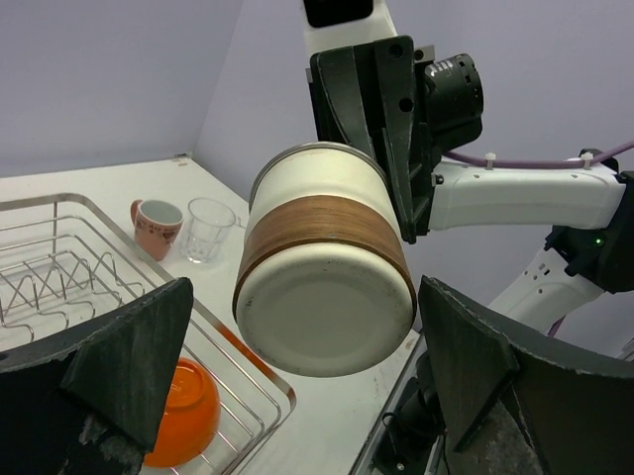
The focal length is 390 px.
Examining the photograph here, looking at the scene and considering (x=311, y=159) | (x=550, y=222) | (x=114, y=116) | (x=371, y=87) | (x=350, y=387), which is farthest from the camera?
(x=114, y=116)

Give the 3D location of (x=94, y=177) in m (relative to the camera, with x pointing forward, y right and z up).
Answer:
(0.729, -0.435, 0.120)

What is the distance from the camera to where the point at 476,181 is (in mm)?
345

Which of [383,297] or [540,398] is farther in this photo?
[383,297]

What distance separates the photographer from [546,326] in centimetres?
44.3

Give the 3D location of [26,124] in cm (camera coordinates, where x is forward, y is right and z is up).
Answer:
(63.7, -49.6, 19.5)

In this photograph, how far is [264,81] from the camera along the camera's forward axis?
2.903 ft

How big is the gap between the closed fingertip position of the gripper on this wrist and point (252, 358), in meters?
0.308

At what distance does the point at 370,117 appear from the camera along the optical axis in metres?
0.212

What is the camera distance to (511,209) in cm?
36.2

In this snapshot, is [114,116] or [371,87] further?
[114,116]

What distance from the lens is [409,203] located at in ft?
0.600

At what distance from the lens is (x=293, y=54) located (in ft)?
2.742

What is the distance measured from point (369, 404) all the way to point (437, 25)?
667mm

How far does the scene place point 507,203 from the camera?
357 mm

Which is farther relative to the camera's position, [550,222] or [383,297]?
[550,222]

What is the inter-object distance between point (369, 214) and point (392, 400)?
55.3 cm

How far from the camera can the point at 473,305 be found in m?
0.114

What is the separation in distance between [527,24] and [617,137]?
0.781 feet

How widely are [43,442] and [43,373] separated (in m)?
0.012

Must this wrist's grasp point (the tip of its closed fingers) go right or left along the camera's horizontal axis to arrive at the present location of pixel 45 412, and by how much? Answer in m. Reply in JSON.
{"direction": "left", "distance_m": 0.042}

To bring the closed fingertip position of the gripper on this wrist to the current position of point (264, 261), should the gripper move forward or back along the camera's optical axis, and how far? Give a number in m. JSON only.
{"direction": "back", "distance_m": 0.021}

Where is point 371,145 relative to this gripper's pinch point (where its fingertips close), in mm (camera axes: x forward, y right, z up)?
(55, 34, 74)

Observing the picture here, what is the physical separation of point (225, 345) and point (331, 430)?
190mm

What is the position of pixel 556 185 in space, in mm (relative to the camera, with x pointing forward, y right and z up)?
(351, 214, 51)

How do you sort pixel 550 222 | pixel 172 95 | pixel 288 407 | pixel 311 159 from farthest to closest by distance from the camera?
pixel 172 95 → pixel 288 407 → pixel 550 222 → pixel 311 159

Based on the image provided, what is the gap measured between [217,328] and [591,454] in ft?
1.377
